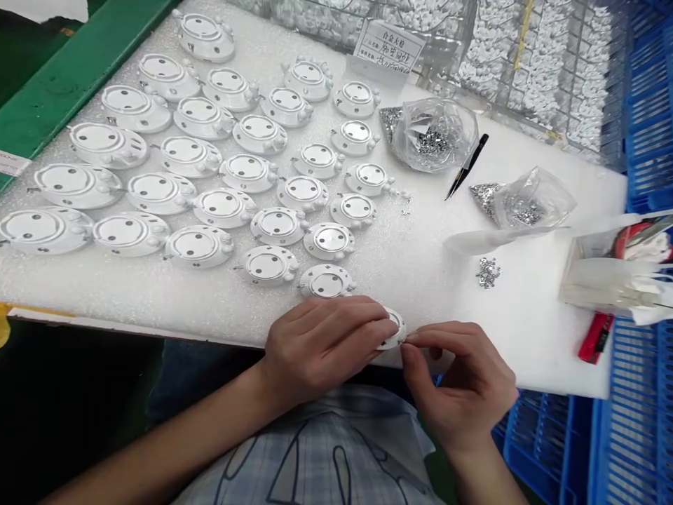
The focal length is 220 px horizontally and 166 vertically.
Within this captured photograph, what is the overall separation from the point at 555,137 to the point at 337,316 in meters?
0.401

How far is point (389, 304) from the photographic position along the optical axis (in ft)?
0.658

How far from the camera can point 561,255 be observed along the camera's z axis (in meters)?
0.238

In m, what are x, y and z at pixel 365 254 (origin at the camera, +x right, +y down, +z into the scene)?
(0.027, 0.002, 0.206)

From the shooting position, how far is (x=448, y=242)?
0.217 meters

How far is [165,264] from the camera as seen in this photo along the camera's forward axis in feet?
0.605

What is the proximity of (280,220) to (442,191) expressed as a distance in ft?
0.570

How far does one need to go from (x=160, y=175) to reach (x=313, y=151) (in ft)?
0.387

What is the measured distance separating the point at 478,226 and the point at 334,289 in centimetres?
18.1

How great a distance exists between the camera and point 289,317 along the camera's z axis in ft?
0.530

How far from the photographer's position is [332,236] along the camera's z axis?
187 mm

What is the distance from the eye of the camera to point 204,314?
0.182 metres

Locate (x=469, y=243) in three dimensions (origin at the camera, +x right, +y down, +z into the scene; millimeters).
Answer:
(117, -11, 185)

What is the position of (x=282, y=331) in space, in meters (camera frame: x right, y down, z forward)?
(-0.036, 0.071, 0.155)

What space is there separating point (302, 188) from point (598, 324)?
1.221 feet

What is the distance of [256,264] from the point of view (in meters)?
0.176

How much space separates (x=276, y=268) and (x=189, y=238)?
6.7 cm

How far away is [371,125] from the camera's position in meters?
0.231
